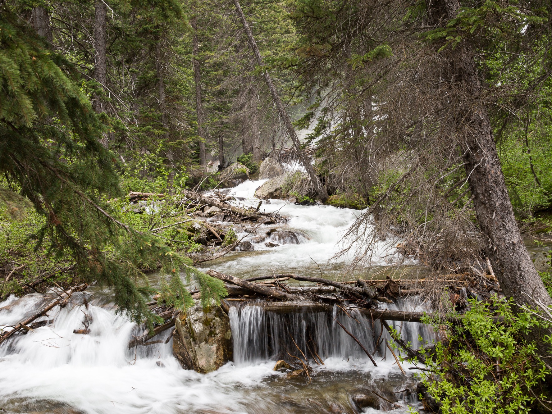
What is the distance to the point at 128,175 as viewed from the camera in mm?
9791

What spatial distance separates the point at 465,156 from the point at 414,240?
1.23 m

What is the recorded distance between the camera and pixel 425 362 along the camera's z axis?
403 cm

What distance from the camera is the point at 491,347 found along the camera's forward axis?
11.6 ft

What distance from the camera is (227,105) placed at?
86.7 feet

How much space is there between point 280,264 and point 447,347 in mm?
5038

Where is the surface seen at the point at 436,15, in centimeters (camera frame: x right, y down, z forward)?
(211, -252, 438)

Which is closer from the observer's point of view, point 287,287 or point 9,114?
point 9,114

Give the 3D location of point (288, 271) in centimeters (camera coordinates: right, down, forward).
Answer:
(29, 153, 794)

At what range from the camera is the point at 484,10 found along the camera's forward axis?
352 cm

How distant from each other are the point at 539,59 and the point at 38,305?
32.2 ft

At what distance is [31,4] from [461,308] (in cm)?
852

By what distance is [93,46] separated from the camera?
385 inches

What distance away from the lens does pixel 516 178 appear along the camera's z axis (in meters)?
9.33

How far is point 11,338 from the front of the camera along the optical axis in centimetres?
596

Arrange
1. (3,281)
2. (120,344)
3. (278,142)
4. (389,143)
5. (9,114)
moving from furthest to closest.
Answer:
1. (278,142)
2. (3,281)
3. (120,344)
4. (389,143)
5. (9,114)

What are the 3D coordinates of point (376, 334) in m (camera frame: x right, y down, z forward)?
(1.62, 2.05, 5.40)

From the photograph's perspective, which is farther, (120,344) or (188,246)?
(188,246)

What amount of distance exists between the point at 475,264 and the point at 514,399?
8.79ft

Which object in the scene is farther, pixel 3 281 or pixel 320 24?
pixel 3 281

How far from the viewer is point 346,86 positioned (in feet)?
18.4

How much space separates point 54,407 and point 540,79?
8.12 metres

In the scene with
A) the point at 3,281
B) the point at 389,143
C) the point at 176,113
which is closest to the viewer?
the point at 389,143
